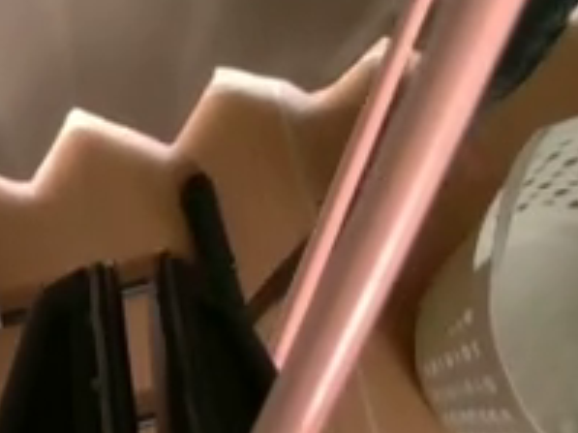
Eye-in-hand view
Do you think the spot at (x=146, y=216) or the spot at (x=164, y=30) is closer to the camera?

Pretty sure it's the spot at (x=164, y=30).

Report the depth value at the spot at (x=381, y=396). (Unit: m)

1.21 meters from the camera.

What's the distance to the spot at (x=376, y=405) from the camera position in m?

1.21 meters, roughly.

